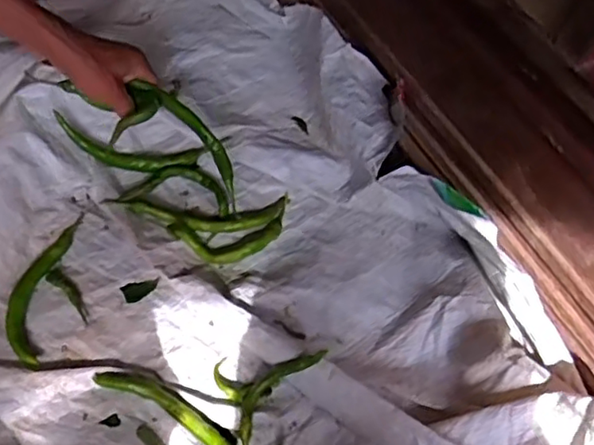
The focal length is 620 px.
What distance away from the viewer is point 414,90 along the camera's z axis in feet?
2.574

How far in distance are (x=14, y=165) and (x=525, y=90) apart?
0.557 m

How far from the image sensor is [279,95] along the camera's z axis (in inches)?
34.60

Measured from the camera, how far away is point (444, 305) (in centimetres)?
71.9

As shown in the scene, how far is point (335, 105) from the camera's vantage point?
796 millimetres

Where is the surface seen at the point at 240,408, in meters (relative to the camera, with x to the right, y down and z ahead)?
(-0.060, 0.197, 0.657)

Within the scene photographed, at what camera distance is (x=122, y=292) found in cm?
71.0

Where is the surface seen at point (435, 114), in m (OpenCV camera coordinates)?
(0.169, -0.133, 0.773)

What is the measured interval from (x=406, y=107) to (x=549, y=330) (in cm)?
31.8

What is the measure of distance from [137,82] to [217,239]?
0.687 feet

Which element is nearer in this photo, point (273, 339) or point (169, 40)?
point (273, 339)

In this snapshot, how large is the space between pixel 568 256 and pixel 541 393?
0.148m

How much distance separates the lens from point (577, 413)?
611mm

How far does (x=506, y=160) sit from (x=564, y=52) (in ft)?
0.554

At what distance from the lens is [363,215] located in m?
0.794

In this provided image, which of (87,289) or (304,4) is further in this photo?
(304,4)

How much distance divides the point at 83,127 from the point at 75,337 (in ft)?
0.897

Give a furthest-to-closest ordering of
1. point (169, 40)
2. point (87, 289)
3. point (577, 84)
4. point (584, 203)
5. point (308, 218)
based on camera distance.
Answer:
1. point (169, 40)
2. point (308, 218)
3. point (87, 289)
4. point (584, 203)
5. point (577, 84)

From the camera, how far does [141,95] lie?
2.329 feet

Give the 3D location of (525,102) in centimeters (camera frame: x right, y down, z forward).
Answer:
(22.8, -12.1, 63.8)

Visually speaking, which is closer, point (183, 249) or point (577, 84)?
point (577, 84)

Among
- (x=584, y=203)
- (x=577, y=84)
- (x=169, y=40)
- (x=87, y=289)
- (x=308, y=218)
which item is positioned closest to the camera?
(x=577, y=84)

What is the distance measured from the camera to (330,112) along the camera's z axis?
79.8 centimetres
